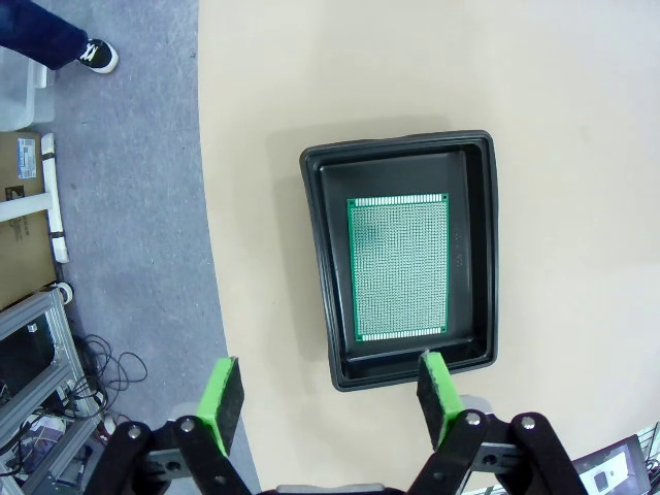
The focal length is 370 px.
* **the thin green board located at (397, 232) range from camera:** 28 centimetres
* **the thin green board located at (397, 232) width across:** 8 centimetres
